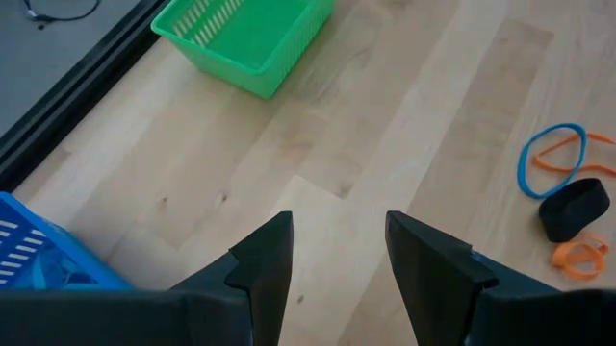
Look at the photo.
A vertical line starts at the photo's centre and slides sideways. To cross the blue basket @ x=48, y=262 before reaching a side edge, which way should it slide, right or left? left
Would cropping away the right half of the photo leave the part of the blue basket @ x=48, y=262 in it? yes
